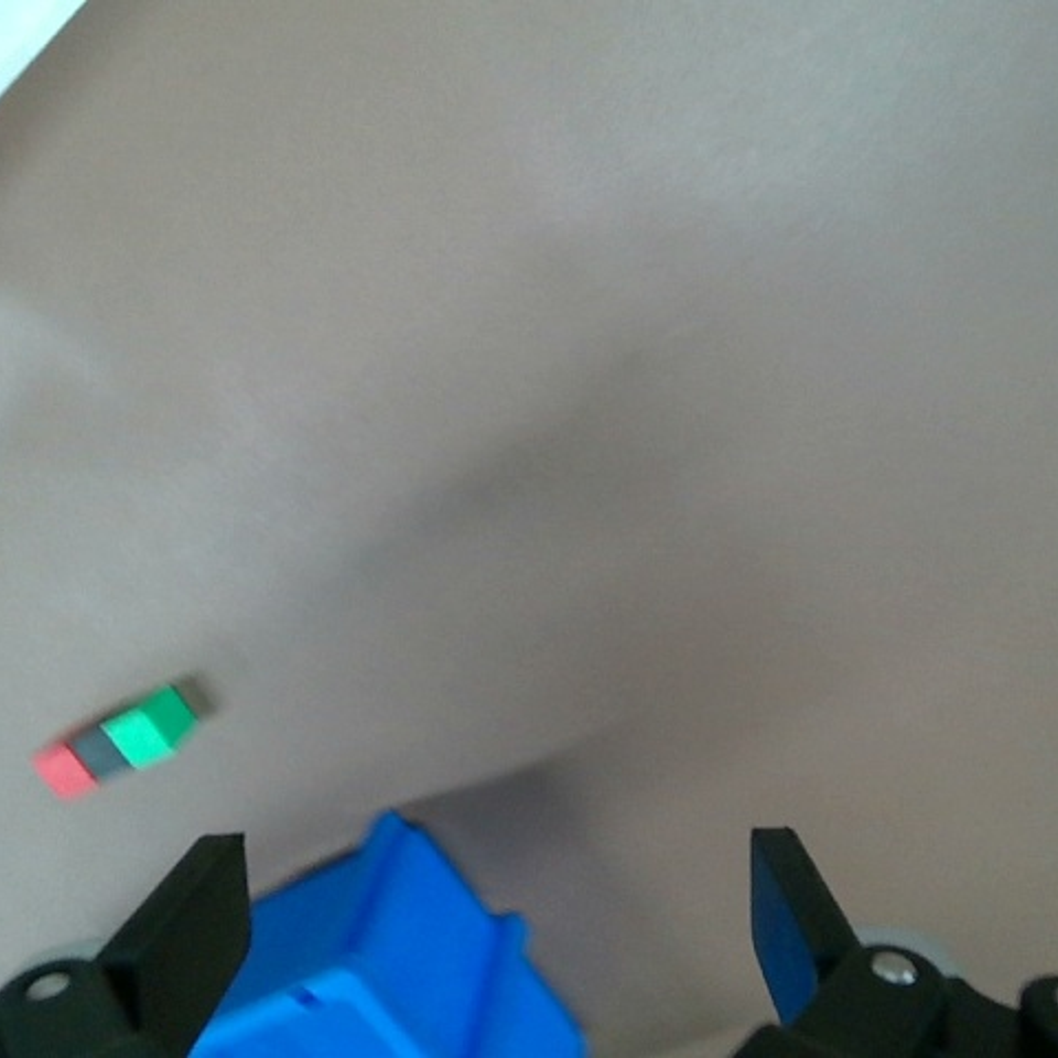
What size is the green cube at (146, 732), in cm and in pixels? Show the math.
Real span ≈ 5.2 cm
Endpoints: (119, 750), (187, 706)
Span in pixels = sqrt((187 - 119)^2 + (750 - 706)^2) = 81 px
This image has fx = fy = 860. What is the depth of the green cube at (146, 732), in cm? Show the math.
Depth = focal length * real span / span in pixels = 860 * 5.2 / 81 = 55.2 cm
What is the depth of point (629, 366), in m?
0.47
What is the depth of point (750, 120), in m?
0.42
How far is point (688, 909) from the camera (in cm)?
60.2
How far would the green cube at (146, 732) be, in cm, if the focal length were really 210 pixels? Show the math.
Depth = focal length * real span / span in pixels = 210 * 5.2 / 81 = 13.5 cm
